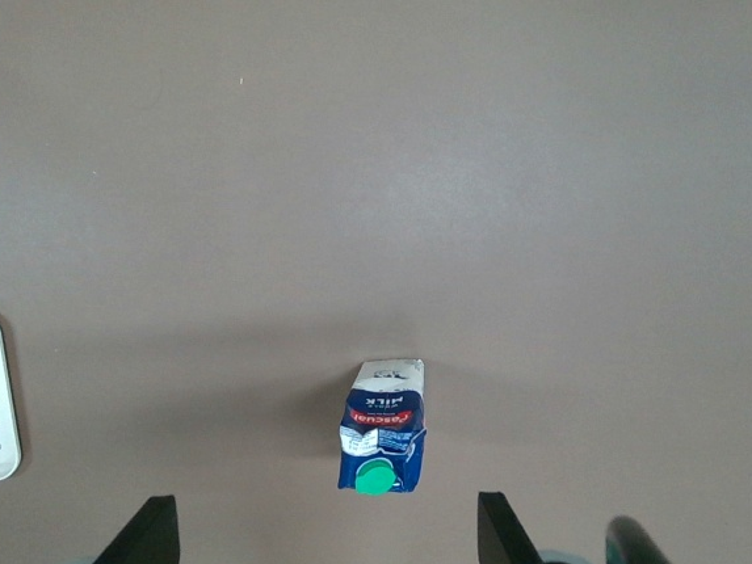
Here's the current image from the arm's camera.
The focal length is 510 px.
The green cap seen at (374, 478) width? Measure in m. about 0.033 m
